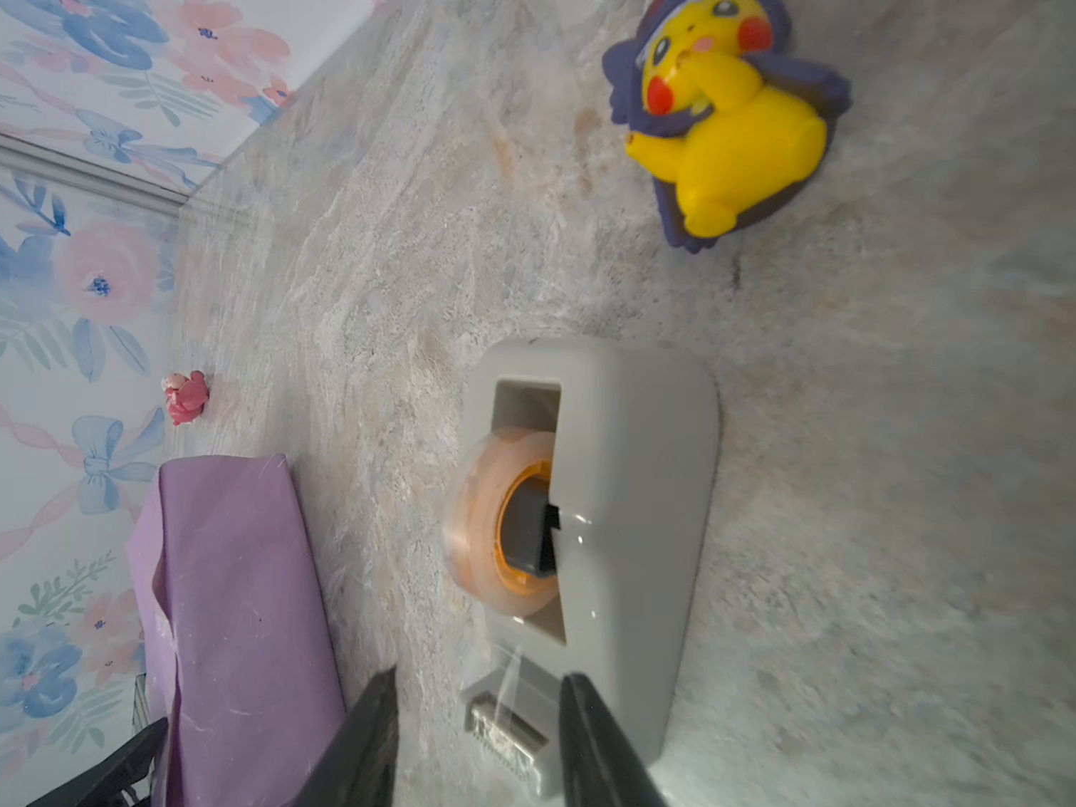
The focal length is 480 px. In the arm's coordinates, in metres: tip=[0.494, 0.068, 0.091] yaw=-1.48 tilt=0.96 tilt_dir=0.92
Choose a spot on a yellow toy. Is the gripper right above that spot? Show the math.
Yellow toy: pixel (718, 125)
Going straight down, the gripper lands at: (590, 650)
Error right in the image ≈ 0.039 m
Error up in the image ≈ 0.115 m
Image right, in the arm's axes = (cos(yaw), sin(yaw)) = (cos(-1.48), sin(-1.48)) = (0.091, -0.996)
Image up, in the arm's axes = (-sin(yaw), cos(yaw)) = (0.996, 0.091)
Move = error right * image right + error up * image up = 0.039 * (0.091, -0.996) + 0.115 * (0.996, 0.091) = (0.118, -0.028) m
Goal = tip + move = (0.494, 0.068) + (0.118, -0.028) = (0.612, 0.040) m
Length of the move = sqrt(0.118^2 + (-0.028)^2) = 0.121 m
Lined up (within 0.02 m)? 0.121 >= 0.02, so no
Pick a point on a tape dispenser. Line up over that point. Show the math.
Tape dispenser: pixel (631, 518)
Going straight down, the gripper lands at: (590, 650)
Error right in the image ≈ 0.014 m
Error up in the image ≈ 0.031 m
Image right, in the arm's axes = (cos(yaw), sin(yaw)) = (cos(-1.48), sin(-1.48)) = (0.091, -0.996)
Image up, in the arm's axes = (-sin(yaw), cos(yaw)) = (0.996, 0.091)
Move = error right * image right + error up * image up = 0.014 * (0.091, -0.996) + 0.031 * (0.996, 0.091) = (0.032, -0.011) m
Goal = tip + move = (0.494, 0.068) + (0.032, -0.011) = (0.526, 0.057) m
Length of the move = sqrt(0.032^2 + (-0.011)^2) = 0.034 m
Already lined up (within 0.02 m)? 0.034 >= 0.02, so no
